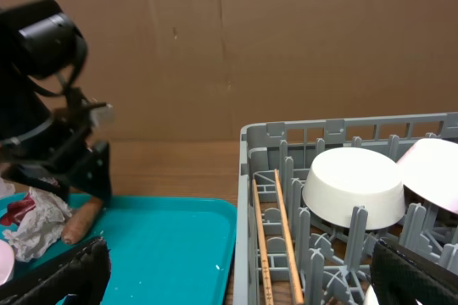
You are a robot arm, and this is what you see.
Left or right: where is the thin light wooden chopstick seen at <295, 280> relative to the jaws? right
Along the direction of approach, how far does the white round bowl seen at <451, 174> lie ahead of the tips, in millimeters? about 176 millimeters
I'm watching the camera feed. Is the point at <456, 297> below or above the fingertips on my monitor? below
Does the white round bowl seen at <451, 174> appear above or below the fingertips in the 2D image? above
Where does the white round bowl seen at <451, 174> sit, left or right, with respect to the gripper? right
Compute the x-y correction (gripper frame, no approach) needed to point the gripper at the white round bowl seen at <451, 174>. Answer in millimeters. right by 218 millimeters, then down by 68 millimeters
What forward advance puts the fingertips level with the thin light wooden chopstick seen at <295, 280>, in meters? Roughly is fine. about 0.11 meters
